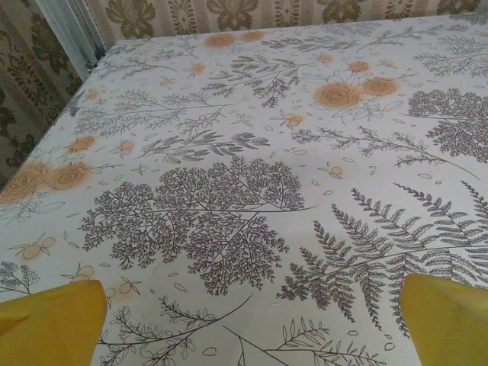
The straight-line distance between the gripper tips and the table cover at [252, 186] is 12.5cm.
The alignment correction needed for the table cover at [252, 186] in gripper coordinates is 0.2cm to the right and 2.4cm down.
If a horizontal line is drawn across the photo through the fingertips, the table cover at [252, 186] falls above it.
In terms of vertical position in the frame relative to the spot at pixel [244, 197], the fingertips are further down.
